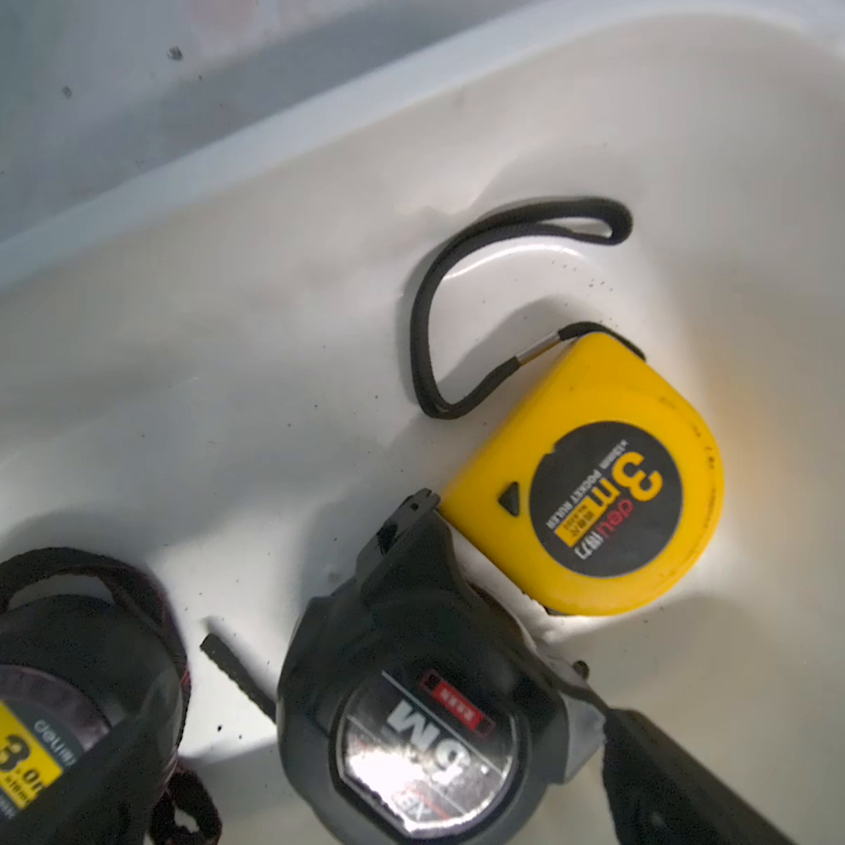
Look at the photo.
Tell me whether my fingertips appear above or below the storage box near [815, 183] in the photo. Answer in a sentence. The fingertips appear below the storage box near [815, 183] in the photo.
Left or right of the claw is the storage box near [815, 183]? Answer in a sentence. Relative to the end effector, the storage box near [815, 183] falls on the right.
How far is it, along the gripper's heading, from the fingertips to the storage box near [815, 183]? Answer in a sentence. The approach depth from the fingertips to the storage box near [815, 183] is about 28mm.
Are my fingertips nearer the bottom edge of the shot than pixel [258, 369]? Yes.
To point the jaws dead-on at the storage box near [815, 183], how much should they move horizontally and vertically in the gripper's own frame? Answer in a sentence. To line the gripper up with the storage box near [815, 183] in its own frame, it should move 74mm right and 90mm up.
